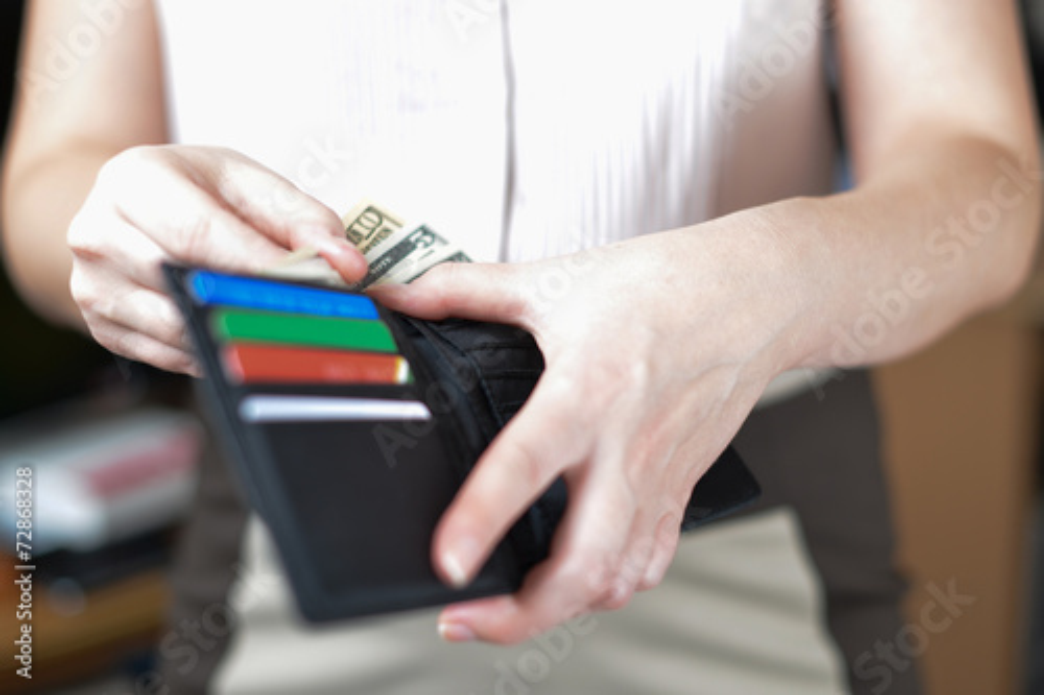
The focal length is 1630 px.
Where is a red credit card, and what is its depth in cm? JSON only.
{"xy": [310, 366], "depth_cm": 66.3}
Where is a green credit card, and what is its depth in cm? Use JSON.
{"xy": [301, 330], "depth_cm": 66.6}
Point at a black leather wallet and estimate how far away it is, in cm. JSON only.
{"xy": [378, 445], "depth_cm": 68.0}
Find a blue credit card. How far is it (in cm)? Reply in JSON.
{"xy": [278, 297], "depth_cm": 66.8}
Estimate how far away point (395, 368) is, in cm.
70.3
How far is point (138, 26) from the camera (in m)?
0.886
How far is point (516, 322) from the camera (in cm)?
73.3
